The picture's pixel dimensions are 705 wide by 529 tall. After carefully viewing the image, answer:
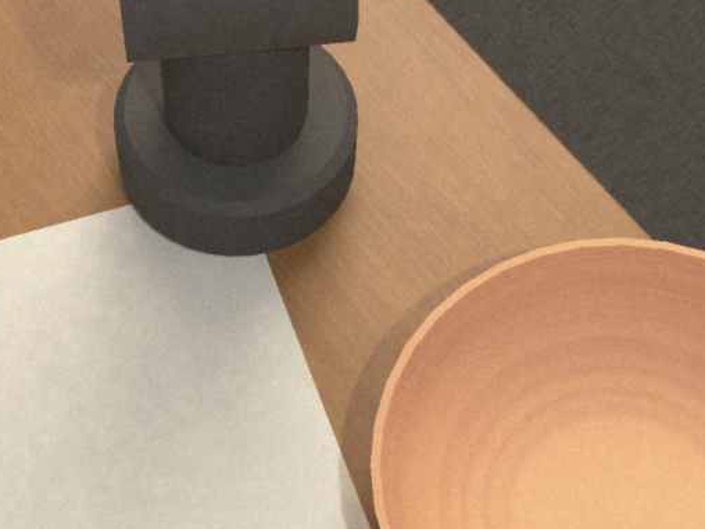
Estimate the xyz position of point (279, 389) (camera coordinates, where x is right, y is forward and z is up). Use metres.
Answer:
(-0.026, 0.638, -0.044)

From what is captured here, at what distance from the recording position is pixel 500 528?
0.61m

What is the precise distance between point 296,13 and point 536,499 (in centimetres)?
18.7

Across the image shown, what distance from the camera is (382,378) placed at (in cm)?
64.2

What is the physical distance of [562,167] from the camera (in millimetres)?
691

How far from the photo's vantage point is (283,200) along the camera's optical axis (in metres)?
0.64

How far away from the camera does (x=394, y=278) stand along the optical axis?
66.3 cm

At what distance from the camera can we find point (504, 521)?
61.1 cm

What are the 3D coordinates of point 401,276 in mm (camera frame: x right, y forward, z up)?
(18, 663, -5)

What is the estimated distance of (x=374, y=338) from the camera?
0.65 metres

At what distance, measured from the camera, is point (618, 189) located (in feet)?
5.63

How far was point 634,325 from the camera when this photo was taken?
637mm

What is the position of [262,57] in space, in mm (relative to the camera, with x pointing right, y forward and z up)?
(-29, 592, 68)
